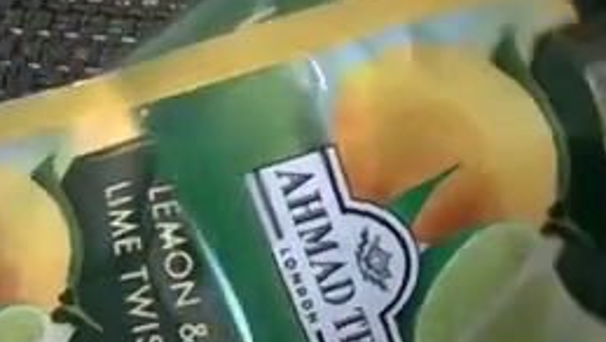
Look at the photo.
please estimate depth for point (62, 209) roughly 5.0 in
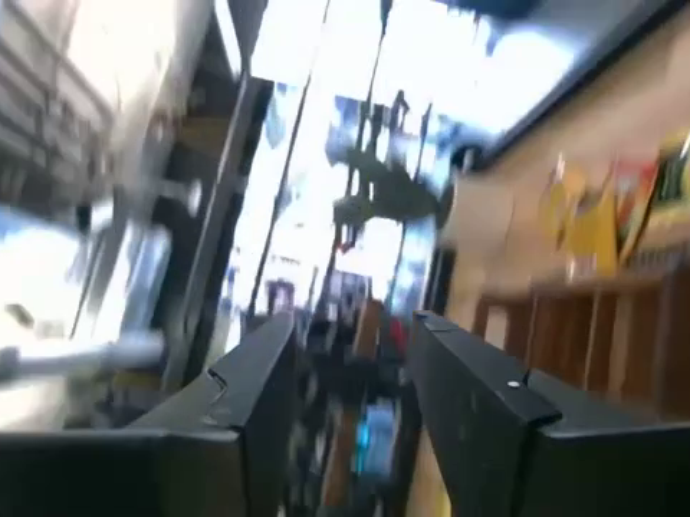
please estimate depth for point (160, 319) roughly 153.4 in
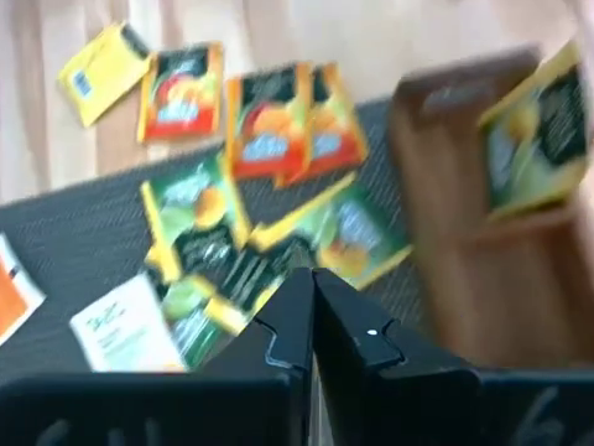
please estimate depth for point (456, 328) roughly 9.2 in
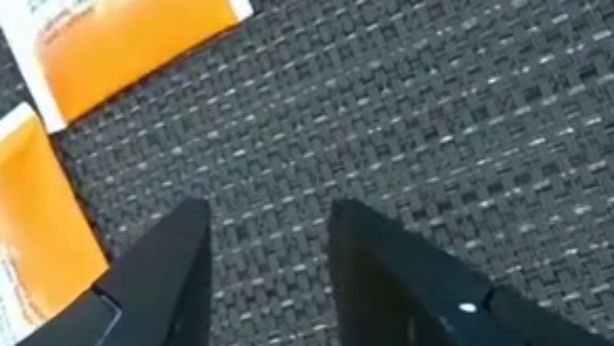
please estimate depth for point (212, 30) roughly 6.3 in
